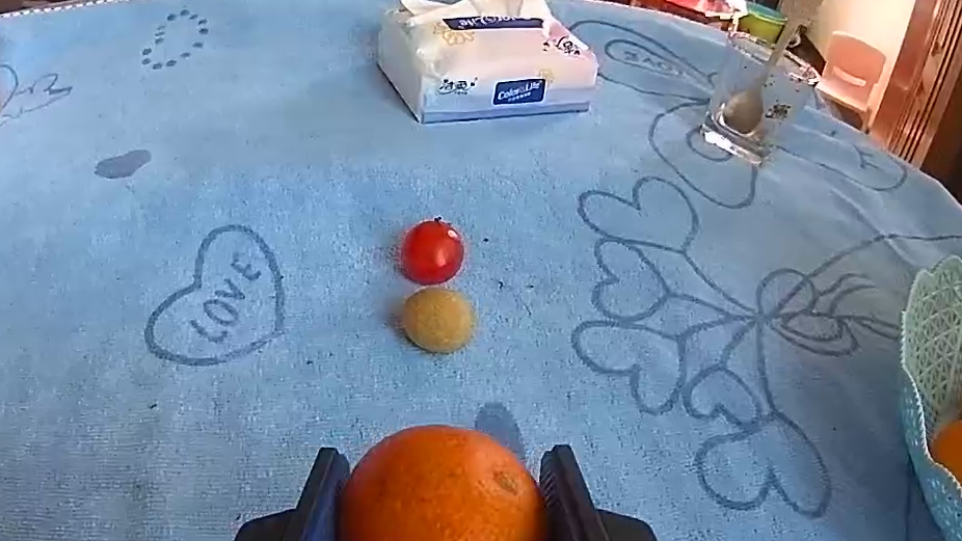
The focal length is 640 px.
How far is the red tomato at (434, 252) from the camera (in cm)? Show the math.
Physical span ≈ 2.8 cm
Edges: (398, 252), (464, 252)
Apparent span = 464 - 398 = 66 px
Distance from the camera = focal length · physical span / apparent span = 640 · 2.8 / 66 = 27.2 cm
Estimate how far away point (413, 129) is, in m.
0.370
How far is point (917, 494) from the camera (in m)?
0.212
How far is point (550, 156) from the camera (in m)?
0.361
